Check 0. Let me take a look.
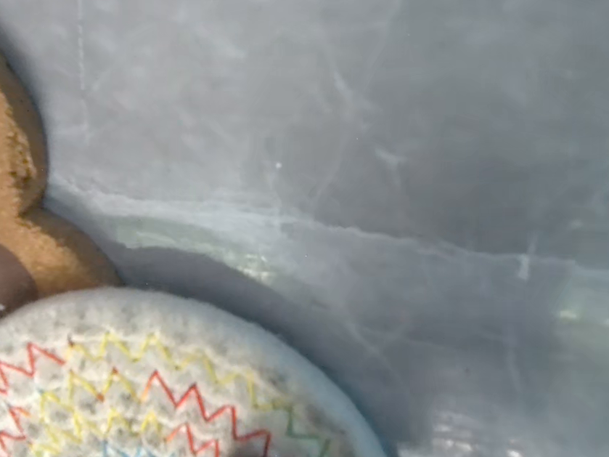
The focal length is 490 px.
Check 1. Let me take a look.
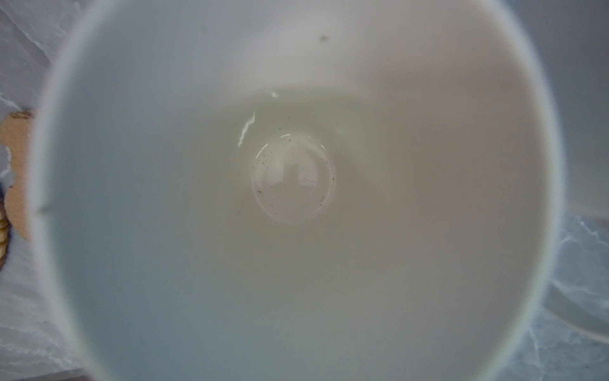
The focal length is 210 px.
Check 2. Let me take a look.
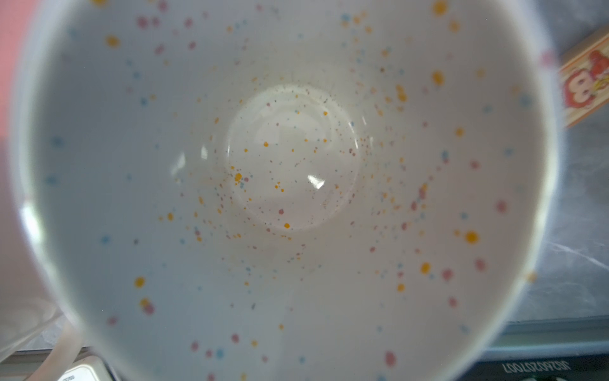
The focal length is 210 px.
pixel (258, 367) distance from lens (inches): 2
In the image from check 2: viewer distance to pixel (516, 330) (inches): 6
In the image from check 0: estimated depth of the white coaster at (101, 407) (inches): 4
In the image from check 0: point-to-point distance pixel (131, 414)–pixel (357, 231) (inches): 2
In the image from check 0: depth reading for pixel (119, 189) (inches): 4
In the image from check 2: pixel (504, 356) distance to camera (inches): 6
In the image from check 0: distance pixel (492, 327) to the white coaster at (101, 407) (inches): 3
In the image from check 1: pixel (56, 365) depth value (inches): 6
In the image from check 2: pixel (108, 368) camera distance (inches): 6
